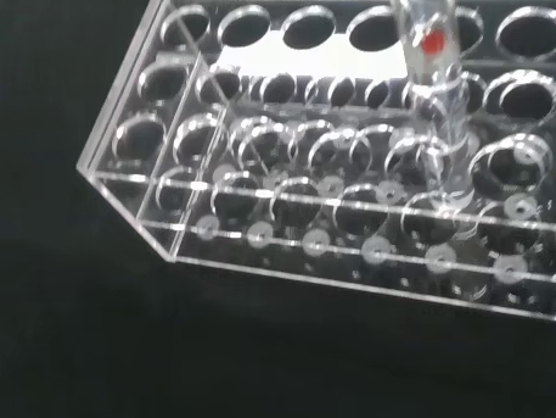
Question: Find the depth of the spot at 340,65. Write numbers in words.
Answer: Twenty-four centimetres.

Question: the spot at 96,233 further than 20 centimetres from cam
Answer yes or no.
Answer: Yes.

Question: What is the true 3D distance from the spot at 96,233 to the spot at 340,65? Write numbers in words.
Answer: Fourteen centimetres.

